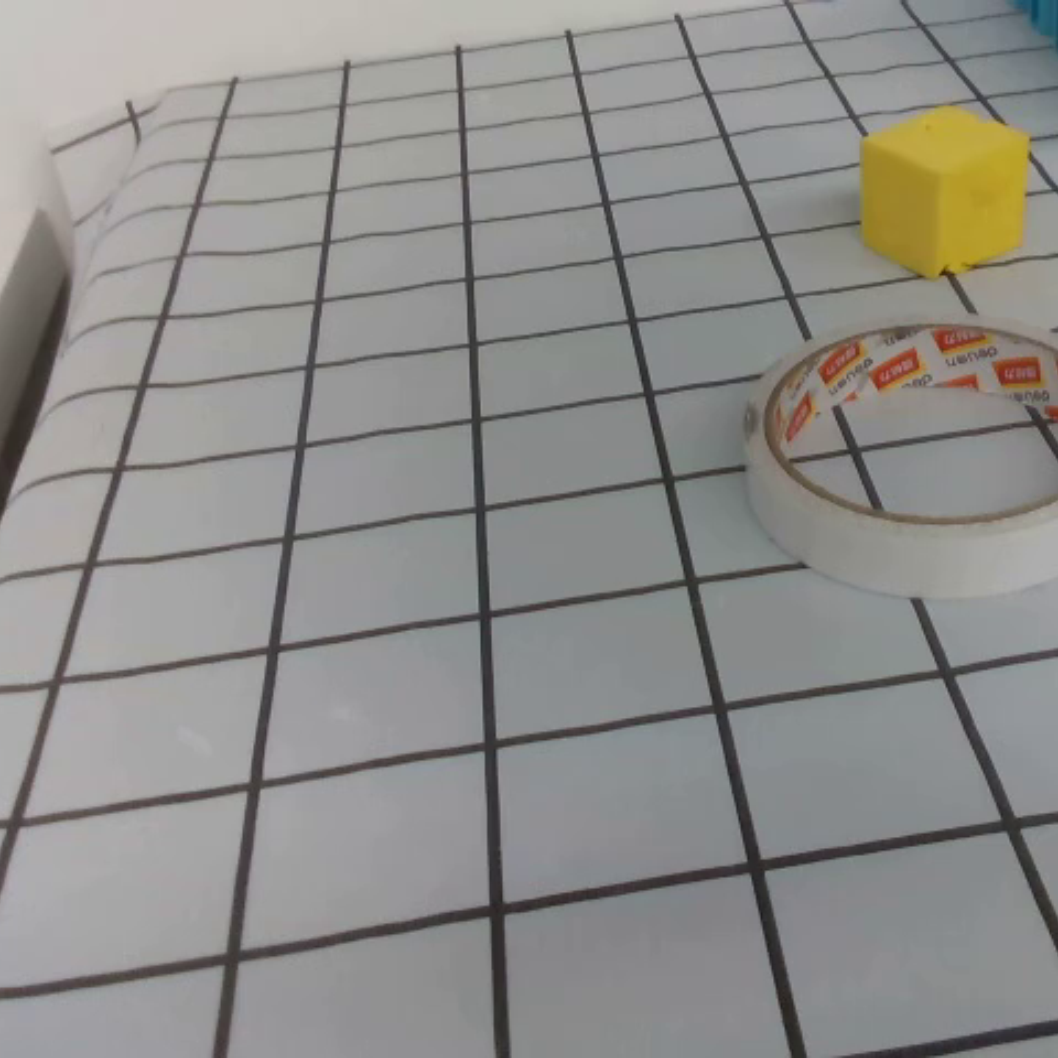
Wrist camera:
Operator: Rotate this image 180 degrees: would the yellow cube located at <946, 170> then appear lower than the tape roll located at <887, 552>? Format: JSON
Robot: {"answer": "yes"}
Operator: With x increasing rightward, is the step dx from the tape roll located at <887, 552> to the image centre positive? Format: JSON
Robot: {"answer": "no"}
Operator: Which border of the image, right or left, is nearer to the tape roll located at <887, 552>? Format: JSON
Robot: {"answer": "right"}
